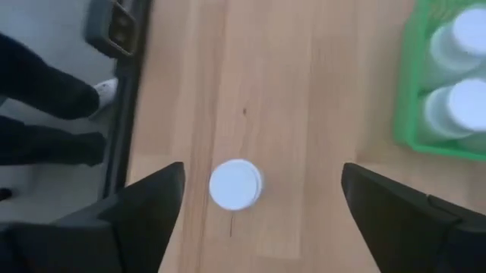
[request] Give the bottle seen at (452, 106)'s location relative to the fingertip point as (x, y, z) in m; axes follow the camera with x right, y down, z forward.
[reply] 0.136, -0.039, 0.061
